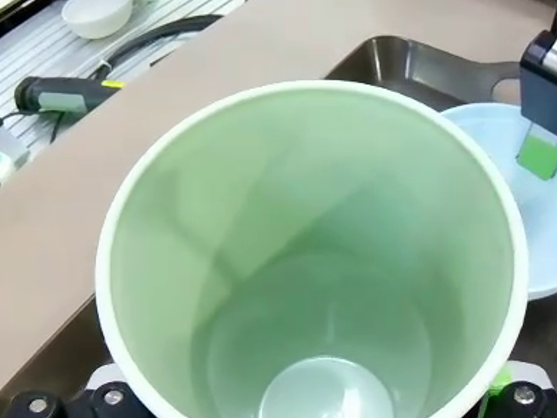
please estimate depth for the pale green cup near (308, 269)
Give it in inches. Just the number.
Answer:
6.6
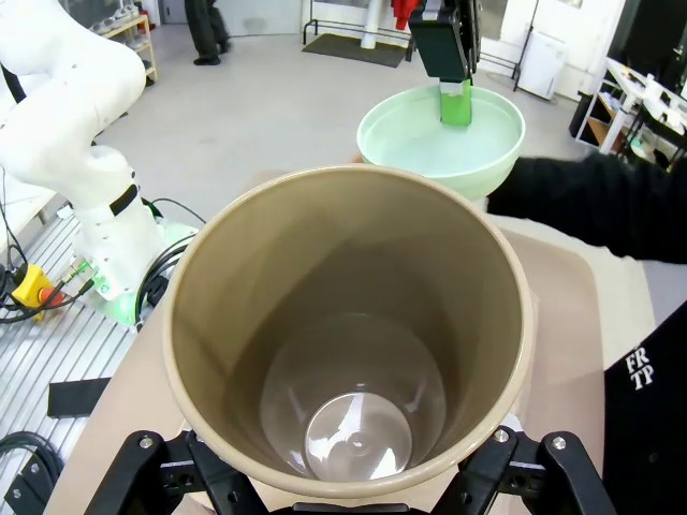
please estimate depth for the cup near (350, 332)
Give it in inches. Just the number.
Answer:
6.5
